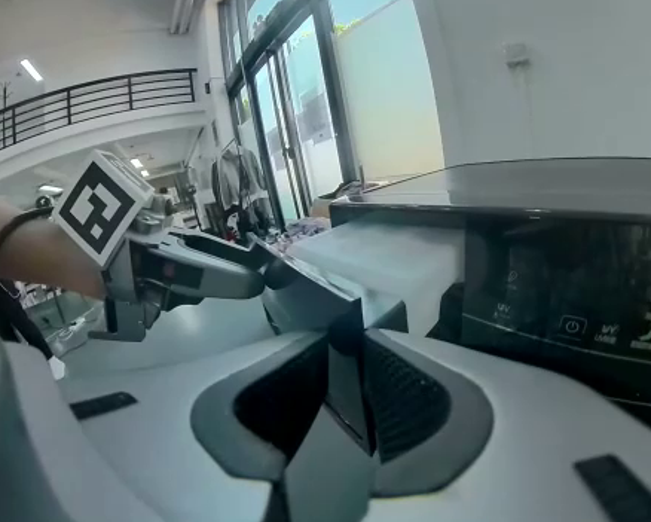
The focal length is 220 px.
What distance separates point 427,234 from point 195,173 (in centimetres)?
581.7

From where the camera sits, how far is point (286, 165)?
2.622m

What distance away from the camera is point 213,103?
3365 millimetres

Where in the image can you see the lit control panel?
(611, 298)

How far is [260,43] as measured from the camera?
1959 mm

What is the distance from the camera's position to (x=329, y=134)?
188.4cm

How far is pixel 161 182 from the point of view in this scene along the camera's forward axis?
5202mm

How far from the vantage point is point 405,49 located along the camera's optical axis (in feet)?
3.266

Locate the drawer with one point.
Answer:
(373,253)

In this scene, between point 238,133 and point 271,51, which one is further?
point 238,133

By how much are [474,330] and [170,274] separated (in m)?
0.272

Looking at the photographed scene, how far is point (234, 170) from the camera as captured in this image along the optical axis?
2923 millimetres

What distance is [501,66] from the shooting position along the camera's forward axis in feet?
1.630

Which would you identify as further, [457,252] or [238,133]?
[238,133]

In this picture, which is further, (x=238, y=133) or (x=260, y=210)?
(x=238, y=133)

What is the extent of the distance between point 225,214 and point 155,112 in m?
3.210

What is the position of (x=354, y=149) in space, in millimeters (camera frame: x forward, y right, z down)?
(1721, 234, -929)

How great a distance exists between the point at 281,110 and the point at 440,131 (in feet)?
6.999

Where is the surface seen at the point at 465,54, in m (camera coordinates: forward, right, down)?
(0.567, 0.558, -0.814)
